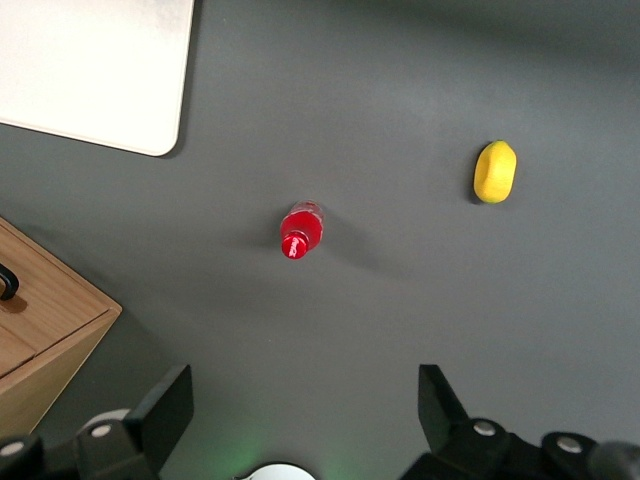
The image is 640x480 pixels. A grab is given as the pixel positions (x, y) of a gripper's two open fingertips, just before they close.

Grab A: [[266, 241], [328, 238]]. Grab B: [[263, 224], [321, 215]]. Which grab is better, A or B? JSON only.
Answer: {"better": "A", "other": "slips"}

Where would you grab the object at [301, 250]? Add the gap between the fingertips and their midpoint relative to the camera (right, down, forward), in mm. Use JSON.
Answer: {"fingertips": [[282, 268], [311, 210]], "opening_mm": 74, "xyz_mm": [-31, 0, 431]}

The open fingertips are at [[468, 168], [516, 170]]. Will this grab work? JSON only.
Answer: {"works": true}

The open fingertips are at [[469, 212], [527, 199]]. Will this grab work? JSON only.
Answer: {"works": false, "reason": "slips"}

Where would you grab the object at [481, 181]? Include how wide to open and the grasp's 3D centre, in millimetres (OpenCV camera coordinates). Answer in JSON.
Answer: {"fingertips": [[463, 172], [521, 170]], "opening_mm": 81, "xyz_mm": [238, -98, 546]}

